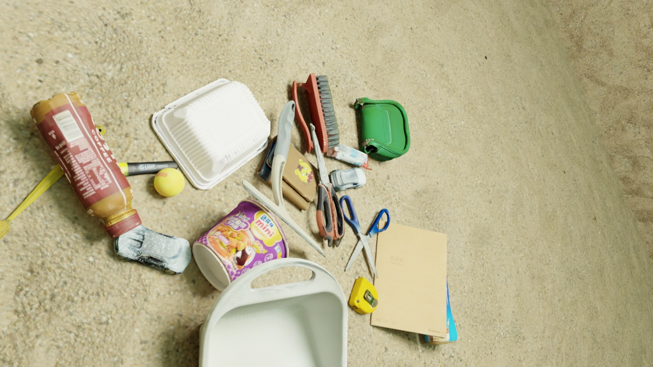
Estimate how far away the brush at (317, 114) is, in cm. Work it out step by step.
Edge pixels: (310, 73), (330, 155)
True span across the line of sight ~ 15.8 cm
Apparent span = sqrt((330 - 310)**2 + (155 - 73)**2) = 84 px
Focal length ~ 470 px
Depth = focal length * true span / apparent span = 470 * 15.8 / 84 = 88.4 cm
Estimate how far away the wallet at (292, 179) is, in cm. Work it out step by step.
Edge pixels: (263, 155), (315, 195)
True span across the line of sight ~ 11.4 cm
Apparent span = sqrt((315 - 263)**2 + (195 - 155)**2) = 66 px
Depth = focal length * true span / apparent span = 470 * 11.4 / 66 = 81.2 cm
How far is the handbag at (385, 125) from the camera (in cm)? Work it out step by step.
Edge pixels: (382, 99), (382, 161)
True span across the line of sight ~ 13.0 cm
Apparent span = 161 - 99 = 62 px
Depth = focal length * true span / apparent span = 470 * 13.0 / 62 = 98.5 cm
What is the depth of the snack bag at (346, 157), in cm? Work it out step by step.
Edge pixels: (327, 154), (371, 169)
True span across the line of sight ~ 9.2 cm
Apparent span = sqrt((371 - 327)**2 + (169 - 154)**2) = 46 px
Depth = focal length * true span / apparent span = 470 * 9.2 / 46 = 94.0 cm
